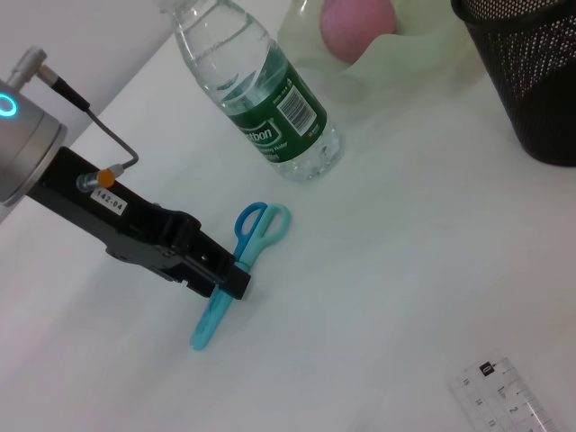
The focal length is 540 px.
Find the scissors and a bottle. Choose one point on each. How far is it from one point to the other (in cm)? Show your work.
Scissors: at (253, 242), depth: about 40.6 cm
Bottle: at (238, 65), depth: about 35.4 cm
Gap in the image plane: about 11.7 cm
Depth gap = 40.6 - 35.4 = 5.2 cm
Distance = sqrt(gap in the image plane^2 + depth gap^2) = sqrt(11.7^2 + 5.2^2) = 12.8 cm
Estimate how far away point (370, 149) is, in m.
0.405
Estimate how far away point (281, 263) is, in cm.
38.7
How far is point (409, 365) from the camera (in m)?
0.283
